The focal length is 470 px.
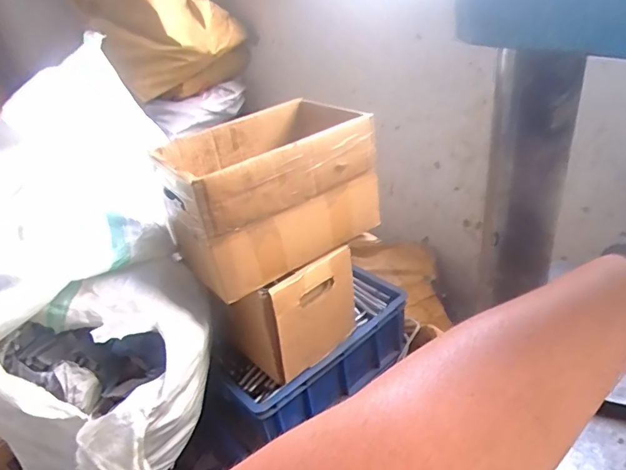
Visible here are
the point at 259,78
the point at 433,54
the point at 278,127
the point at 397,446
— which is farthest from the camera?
the point at 259,78

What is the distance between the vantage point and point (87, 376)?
0.680m

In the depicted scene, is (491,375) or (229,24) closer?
(491,375)

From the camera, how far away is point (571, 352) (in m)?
0.241

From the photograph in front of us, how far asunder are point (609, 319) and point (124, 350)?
0.633 m

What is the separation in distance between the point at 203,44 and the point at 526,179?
3.656 feet

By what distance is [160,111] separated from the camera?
1.337 meters

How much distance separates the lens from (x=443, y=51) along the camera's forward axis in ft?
3.793

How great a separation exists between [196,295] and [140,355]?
0.122 m

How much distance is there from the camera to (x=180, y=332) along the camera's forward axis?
2.233 feet

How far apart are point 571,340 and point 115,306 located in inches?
22.99

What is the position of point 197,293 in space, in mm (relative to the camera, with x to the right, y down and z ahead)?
(-188, 95, 767)

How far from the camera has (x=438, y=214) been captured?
1297 millimetres

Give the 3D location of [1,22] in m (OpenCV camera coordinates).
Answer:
(-0.996, -0.681, 1.501)

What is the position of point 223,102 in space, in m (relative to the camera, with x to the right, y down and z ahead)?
(-0.269, -0.401, 1.416)

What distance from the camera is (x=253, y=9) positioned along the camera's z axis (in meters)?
1.396

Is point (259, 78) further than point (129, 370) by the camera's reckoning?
Yes

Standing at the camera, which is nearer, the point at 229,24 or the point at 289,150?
the point at 289,150

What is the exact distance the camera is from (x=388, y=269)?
120.2cm

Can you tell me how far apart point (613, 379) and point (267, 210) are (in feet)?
1.552

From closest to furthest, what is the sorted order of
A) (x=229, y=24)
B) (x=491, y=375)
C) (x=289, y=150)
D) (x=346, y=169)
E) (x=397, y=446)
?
(x=397, y=446)
(x=491, y=375)
(x=289, y=150)
(x=346, y=169)
(x=229, y=24)

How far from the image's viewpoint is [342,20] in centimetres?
130.6

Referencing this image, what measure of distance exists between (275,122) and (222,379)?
0.479 m
